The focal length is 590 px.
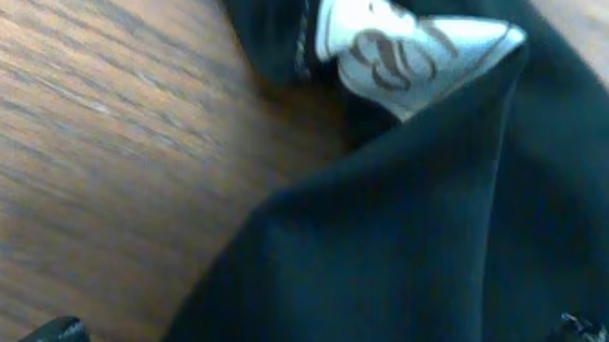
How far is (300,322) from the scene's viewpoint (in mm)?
105

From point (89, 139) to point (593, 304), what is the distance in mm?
107

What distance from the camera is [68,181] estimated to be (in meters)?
0.119

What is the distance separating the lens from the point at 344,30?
0.337 ft

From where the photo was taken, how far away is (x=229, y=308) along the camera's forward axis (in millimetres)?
106

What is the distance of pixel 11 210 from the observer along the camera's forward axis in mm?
116

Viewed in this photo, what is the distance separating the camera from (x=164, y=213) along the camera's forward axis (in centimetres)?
12.1

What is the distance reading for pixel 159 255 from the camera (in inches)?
4.70

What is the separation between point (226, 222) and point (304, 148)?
0.023 metres

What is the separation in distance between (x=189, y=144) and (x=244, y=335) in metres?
0.042

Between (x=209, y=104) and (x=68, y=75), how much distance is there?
0.097 feet

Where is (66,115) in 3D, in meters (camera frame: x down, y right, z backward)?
(-0.011, -0.048, -0.121)

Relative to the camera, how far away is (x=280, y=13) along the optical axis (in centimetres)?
10.9

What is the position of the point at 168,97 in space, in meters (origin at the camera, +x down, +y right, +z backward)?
(-0.016, -0.029, -0.126)

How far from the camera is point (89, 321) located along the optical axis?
0.115 metres

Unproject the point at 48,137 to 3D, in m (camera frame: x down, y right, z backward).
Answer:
(-0.007, -0.051, -0.120)

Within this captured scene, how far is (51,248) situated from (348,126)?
0.065 m
